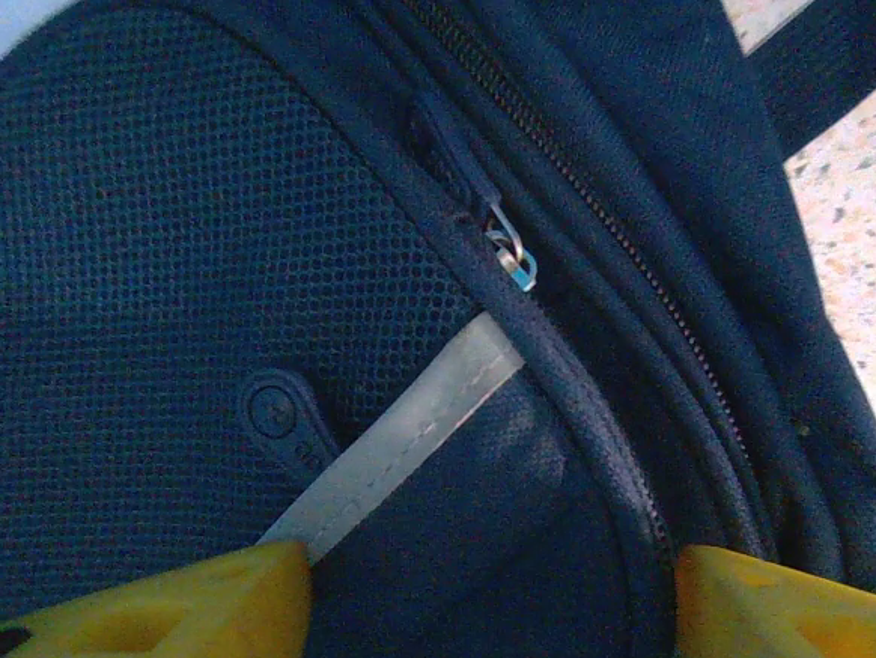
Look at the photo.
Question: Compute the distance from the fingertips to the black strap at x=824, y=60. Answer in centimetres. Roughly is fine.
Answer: 13 cm

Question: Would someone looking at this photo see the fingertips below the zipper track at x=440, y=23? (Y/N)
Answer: Y

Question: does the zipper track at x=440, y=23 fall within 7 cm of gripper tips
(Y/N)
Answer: N

